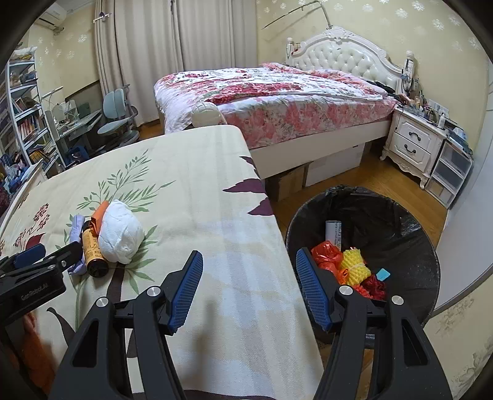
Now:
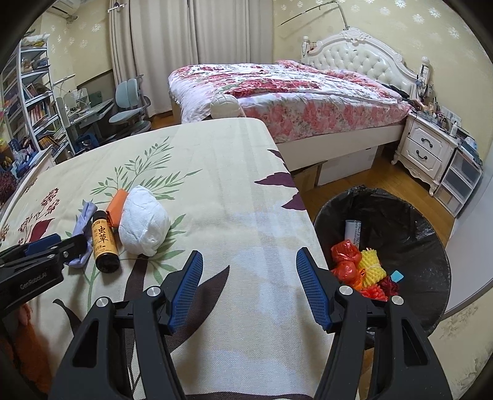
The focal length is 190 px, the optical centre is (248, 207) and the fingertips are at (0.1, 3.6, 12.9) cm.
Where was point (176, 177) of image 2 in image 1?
[152, 189]
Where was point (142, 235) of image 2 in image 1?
[116, 244]
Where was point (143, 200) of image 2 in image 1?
[119, 213]
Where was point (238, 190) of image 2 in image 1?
[207, 199]
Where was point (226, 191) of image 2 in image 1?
[196, 201]
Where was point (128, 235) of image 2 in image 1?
[105, 244]
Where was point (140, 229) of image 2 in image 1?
[115, 238]
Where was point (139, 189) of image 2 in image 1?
[116, 202]
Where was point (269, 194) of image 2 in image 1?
[236, 201]
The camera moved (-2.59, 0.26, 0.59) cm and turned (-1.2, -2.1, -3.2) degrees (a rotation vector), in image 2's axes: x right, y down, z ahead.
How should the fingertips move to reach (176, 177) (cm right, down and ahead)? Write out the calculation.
In image 1: (152, 189)
Lens distortion: too large to triangulate
Depth ≈ 21.6 cm
Right of the camera ≈ -8.7 cm
Down from the camera ≈ -3.6 cm
Offset = (right, down, depth) − fingertips = (-8.7, -3.6, 21.6) − (0.1, 3.6, 12.9) = (-8.8, -7.2, 8.7) cm
Is that point where the fingertips would close? no
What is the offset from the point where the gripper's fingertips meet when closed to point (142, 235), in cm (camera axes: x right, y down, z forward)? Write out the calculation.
In image 1: (116, 244)
Lens distortion: too large to triangulate
Depth ≈ 12.2 cm
Right of the camera ≈ -7.8 cm
Down from the camera ≈ 2.1 cm
Offset = (right, down, depth) − fingertips = (-7.8, 2.1, 12.2) − (0.1, 3.6, 12.9) = (-7.9, -1.5, -0.7) cm
Is that point where the fingertips would close? no
